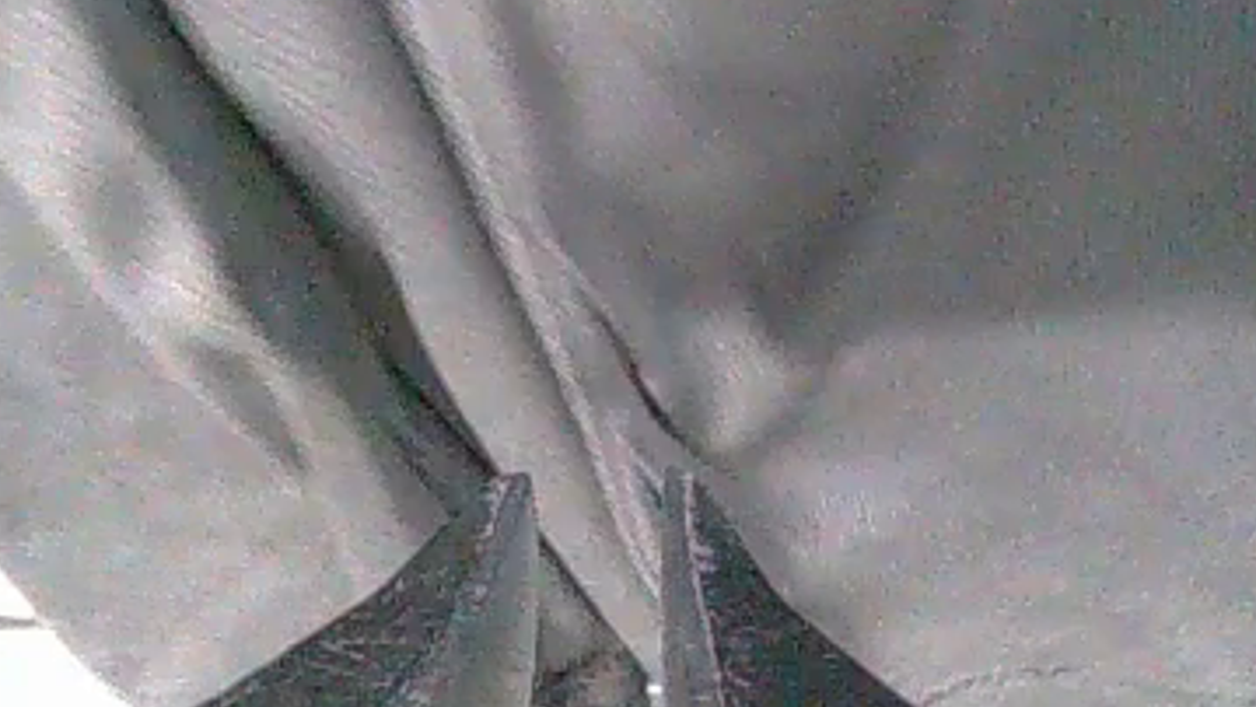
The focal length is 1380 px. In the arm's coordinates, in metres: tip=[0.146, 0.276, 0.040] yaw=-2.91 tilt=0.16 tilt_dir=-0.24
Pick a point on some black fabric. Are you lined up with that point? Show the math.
Black fabric: at (292, 19)
Spot straight below the gripper: (633, 341)
Offset right in the image ≈ -0.037 m
Offset up in the image ≈ 0.041 m
Image right, in the arm's axes = (cos(yaw), sin(yaw)) = (cos(-2.91), sin(-2.91)) = (-0.973, -0.230)
Image up, in the arm's axes = (-sin(yaw), cos(yaw)) = (0.230, -0.973)
Move = offset right * image right + offset up * image up = -0.037 * (-0.973, -0.230) + 0.041 * (0.230, -0.973) = (0.045, -0.031) m
New position = tip + move = (0.146, 0.276) + (0.045, -0.031) = (0.191, 0.245) m
Distance to move = sqrt(0.045^2 + (-0.031)^2) = 0.055 m
Lined up (within 0.02 m)? 0.055 >= 0.02, so no
